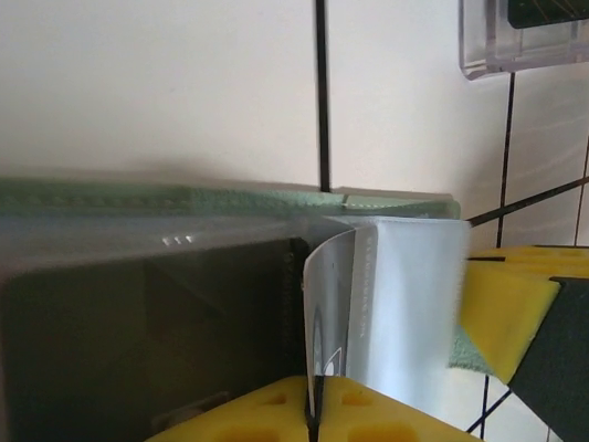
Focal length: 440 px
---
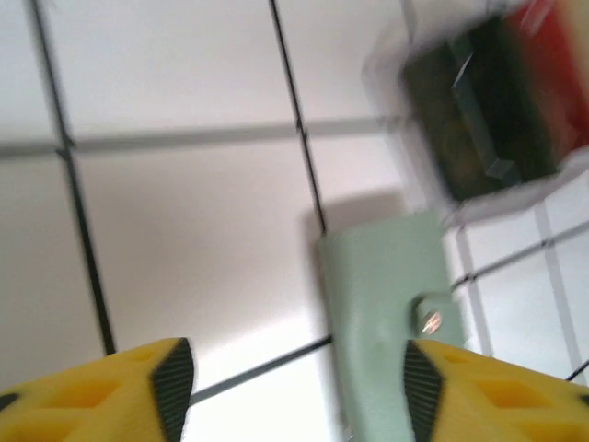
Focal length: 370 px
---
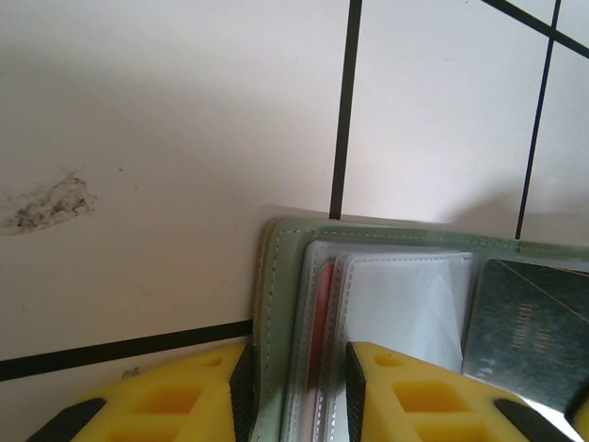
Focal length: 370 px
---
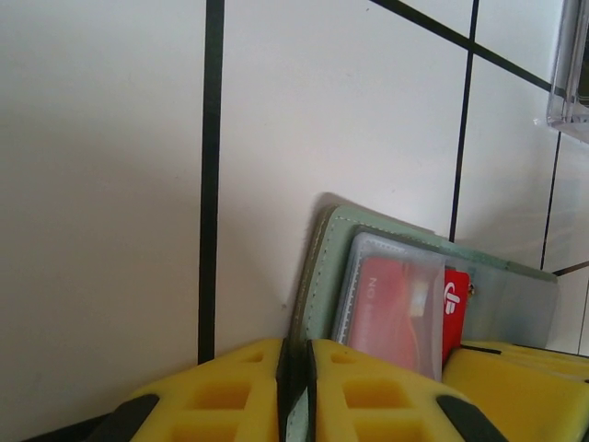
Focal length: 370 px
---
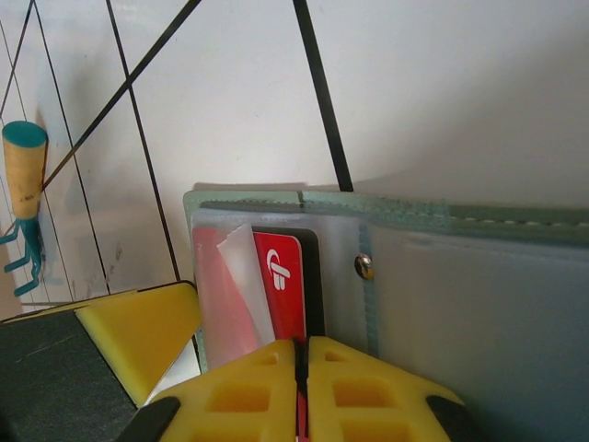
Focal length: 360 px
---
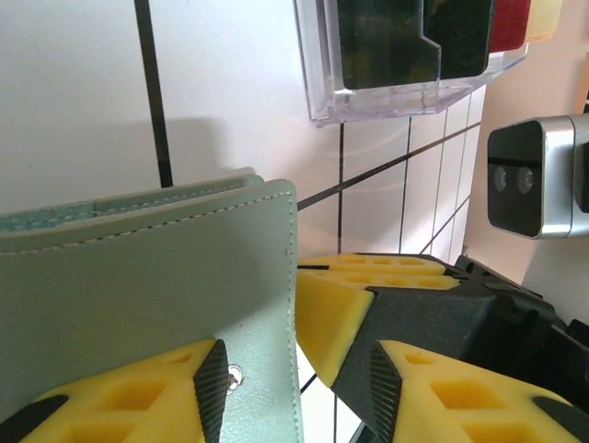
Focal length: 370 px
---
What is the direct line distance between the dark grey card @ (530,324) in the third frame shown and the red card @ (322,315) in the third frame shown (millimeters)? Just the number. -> 70
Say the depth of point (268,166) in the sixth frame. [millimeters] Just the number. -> 133
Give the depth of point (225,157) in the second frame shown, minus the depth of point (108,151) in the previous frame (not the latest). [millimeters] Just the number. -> -34
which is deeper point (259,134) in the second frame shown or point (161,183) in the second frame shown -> point (259,134) in the second frame shown
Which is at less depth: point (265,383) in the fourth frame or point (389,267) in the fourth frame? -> point (265,383) in the fourth frame
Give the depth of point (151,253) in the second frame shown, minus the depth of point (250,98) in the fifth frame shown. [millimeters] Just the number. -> 30
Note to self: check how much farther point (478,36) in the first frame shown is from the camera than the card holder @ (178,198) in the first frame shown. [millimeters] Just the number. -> 59
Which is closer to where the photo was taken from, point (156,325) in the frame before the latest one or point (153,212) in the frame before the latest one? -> point (156,325) in the frame before the latest one
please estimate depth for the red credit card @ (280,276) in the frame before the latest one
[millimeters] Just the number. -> 94
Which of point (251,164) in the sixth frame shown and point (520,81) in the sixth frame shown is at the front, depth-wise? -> point (251,164) in the sixth frame shown
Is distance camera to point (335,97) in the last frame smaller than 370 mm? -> Yes
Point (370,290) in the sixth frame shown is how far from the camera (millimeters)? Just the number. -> 114
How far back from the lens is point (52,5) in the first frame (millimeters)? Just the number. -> 67
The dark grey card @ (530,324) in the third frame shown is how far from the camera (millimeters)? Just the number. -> 114
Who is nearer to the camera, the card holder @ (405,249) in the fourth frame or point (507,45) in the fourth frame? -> card holder @ (405,249) in the fourth frame
